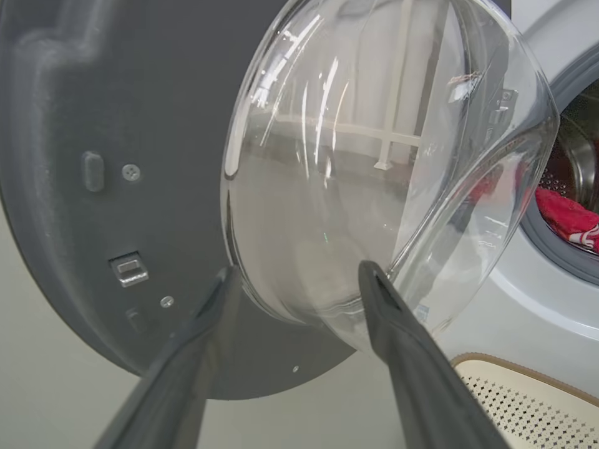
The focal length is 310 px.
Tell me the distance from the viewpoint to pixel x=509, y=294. 458 mm
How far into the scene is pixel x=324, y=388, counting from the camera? 570 mm
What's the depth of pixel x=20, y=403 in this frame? 468 mm
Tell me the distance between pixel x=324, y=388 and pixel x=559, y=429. 380 mm
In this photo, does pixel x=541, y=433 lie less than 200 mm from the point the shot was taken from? No
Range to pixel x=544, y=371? 470 mm
